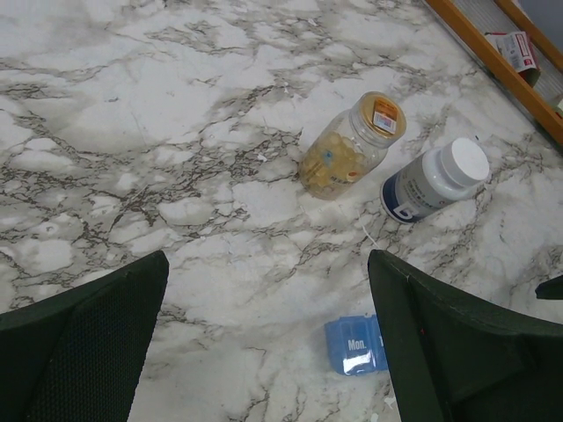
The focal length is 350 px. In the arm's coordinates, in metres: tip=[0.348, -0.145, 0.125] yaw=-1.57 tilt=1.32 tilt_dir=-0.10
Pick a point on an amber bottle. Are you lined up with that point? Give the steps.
Amber bottle: at (350, 144)
Going straight down, the gripper lands at: (216, 303)
Gap right in the picture ~ 0.072 m
Gap up in the picture ~ 0.103 m
Picture right, in the arm's axes = (cos(yaw), sin(yaw)) = (cos(-1.57), sin(-1.57)) = (0.001, -1.000)
Picture up, in the arm's axes = (-sin(yaw), cos(yaw)) = (1.000, 0.001)
Move = gap right * picture right + gap up * picture up = 0.072 * (0.001, -1.000) + 0.103 * (1.000, 0.001) = (0.103, -0.072) m
New position = tip + move = (0.348, -0.145) + (0.103, -0.072) = (0.451, -0.217) m
Length of the move = sqrt(0.103**2 + (-0.072)**2) = 0.126 m
Lined up (within 0.02 m)? 0.126 >= 0.02, so no
